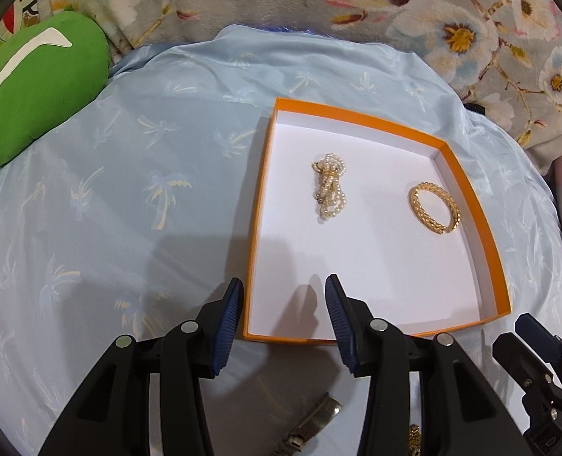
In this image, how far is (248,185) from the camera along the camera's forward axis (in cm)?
17.5

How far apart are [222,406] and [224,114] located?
25.1cm

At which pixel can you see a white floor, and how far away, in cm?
[371, 247], 16.0 cm

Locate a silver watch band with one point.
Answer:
(306, 430)

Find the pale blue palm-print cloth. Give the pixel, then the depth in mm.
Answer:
(132, 203), 151 mm

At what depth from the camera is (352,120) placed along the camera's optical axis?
0.210 m

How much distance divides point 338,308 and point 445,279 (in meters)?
0.122

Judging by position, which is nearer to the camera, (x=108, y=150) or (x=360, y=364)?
(x=360, y=364)

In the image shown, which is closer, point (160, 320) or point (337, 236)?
point (160, 320)

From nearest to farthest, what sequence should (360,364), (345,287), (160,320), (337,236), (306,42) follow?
(360,364), (160,320), (345,287), (337,236), (306,42)

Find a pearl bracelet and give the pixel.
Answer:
[330,189]

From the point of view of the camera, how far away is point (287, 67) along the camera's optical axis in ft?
0.865

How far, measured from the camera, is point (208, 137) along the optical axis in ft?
0.646

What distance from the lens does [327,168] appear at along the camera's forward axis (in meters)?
0.186

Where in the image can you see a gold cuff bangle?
[434,207]

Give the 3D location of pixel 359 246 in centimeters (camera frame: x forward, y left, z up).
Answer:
(16.0, -5.6, -1.3)

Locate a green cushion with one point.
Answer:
[30,90]

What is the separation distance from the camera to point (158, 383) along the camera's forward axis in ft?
0.314

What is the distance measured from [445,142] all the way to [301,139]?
175 mm

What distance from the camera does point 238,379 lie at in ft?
0.342

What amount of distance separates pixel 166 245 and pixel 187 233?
0.017m

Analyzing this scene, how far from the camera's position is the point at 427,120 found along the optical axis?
0.255 m

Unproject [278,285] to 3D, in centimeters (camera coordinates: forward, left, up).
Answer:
(13.6, 0.2, -3.5)
